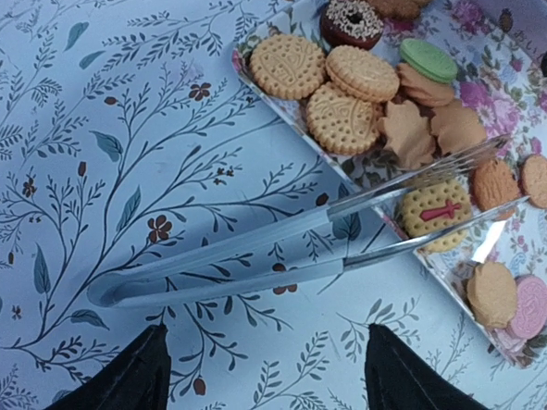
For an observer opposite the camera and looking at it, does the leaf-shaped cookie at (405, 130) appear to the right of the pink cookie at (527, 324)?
Yes.

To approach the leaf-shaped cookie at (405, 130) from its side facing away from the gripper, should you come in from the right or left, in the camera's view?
Right.

